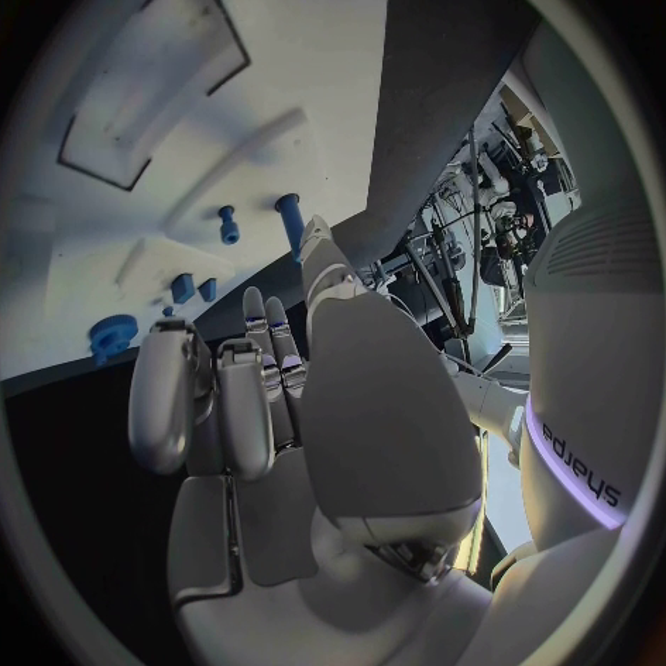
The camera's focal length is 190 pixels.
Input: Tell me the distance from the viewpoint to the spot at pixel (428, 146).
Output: 151 millimeters
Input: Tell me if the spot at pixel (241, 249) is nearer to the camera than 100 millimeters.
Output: no
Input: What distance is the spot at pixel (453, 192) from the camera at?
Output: 2207 millimeters
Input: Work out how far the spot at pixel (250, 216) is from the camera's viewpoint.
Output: 136 millimeters
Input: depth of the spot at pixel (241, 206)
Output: 120 millimeters
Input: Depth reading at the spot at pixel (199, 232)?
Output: 115 millimeters
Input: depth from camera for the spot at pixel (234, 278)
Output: 232 millimeters
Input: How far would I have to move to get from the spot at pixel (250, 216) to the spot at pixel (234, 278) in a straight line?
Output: 117 millimeters
